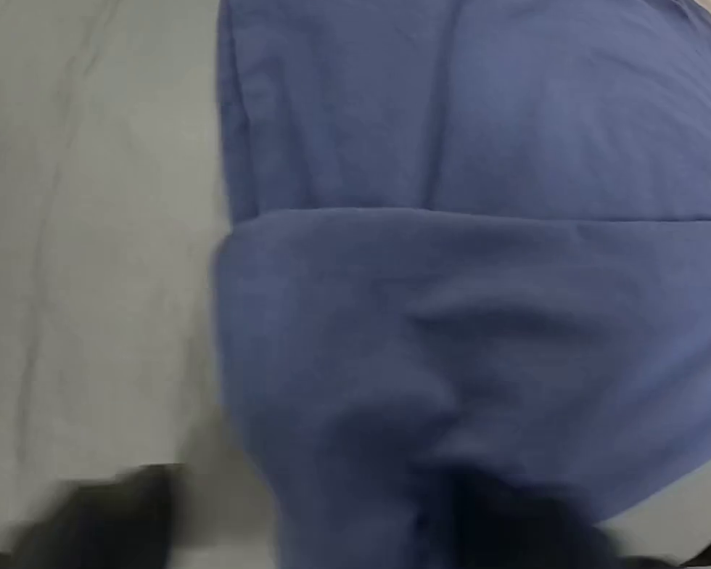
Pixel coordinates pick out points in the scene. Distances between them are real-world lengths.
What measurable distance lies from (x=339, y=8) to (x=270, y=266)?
0.569 feet

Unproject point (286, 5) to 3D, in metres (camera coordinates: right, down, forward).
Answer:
(-0.033, -0.146, 0.181)

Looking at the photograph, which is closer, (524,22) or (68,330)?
(68,330)

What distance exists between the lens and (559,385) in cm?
15.7

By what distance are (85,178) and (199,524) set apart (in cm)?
13.0

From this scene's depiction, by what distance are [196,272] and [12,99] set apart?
0.449 ft

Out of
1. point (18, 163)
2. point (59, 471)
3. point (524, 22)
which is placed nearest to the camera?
point (59, 471)

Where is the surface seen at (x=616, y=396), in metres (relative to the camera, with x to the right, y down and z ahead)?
(0.120, 0.050, 0.161)

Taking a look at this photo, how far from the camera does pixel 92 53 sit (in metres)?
0.149

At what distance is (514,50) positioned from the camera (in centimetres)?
21.9

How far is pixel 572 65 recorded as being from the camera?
0.224 metres

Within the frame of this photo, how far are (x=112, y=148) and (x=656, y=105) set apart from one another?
0.333 m

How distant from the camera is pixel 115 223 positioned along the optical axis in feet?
0.417

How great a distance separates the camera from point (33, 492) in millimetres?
97

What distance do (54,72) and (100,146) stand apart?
6.3cm

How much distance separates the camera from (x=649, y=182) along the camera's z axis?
201 millimetres

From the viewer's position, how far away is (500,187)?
18.4 centimetres

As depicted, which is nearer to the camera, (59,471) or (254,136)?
(59,471)

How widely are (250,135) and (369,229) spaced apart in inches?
2.37

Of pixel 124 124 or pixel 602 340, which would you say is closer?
pixel 124 124

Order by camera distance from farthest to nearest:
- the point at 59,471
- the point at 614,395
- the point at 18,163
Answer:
the point at 614,395 > the point at 18,163 > the point at 59,471

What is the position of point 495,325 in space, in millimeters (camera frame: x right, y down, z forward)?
(56, 16, 159)

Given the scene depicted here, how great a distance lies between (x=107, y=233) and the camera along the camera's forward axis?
0.411ft
